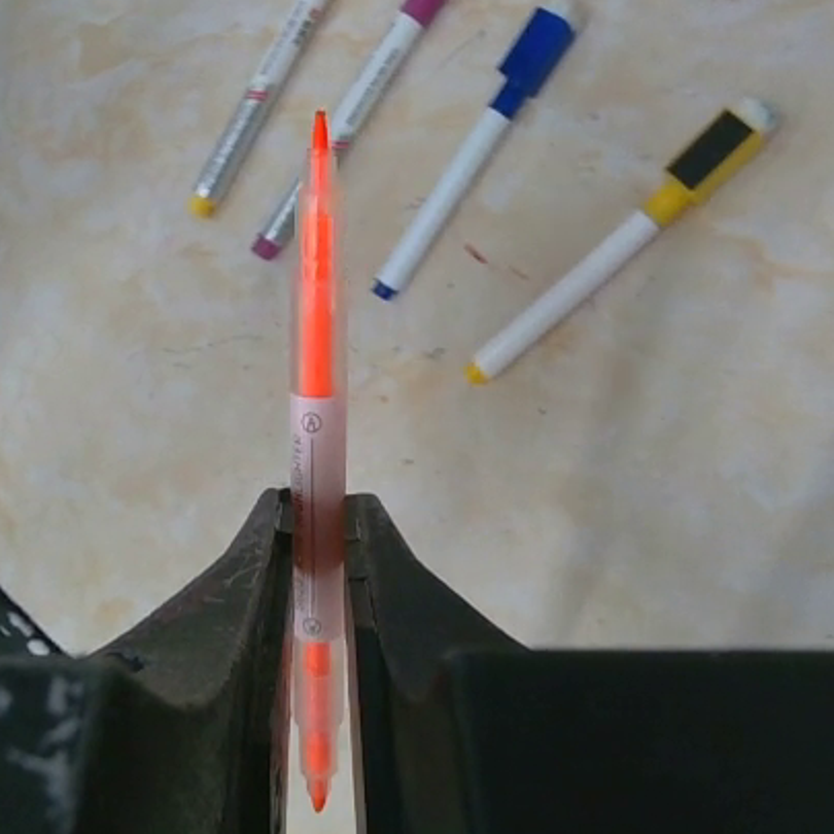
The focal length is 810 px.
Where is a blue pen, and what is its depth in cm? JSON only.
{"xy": [550, 29], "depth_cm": 24.9}
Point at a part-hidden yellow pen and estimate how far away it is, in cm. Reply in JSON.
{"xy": [730, 143], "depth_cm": 22.0}
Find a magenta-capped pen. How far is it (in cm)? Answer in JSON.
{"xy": [419, 3], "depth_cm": 27.6}
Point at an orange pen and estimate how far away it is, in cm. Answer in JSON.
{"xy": [318, 482], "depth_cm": 13.9}
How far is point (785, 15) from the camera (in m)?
0.227
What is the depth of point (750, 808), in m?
0.030
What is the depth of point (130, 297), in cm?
34.6
